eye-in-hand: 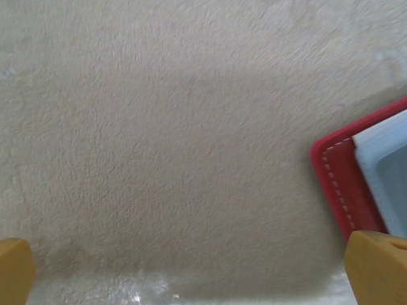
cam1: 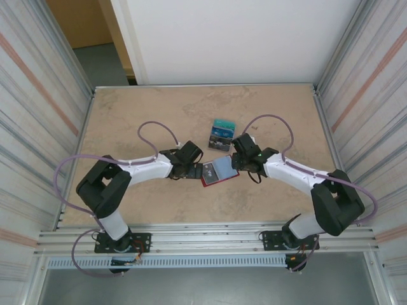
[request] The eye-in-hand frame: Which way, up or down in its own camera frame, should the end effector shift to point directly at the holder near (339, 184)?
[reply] up
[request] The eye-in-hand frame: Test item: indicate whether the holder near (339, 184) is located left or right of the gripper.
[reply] right
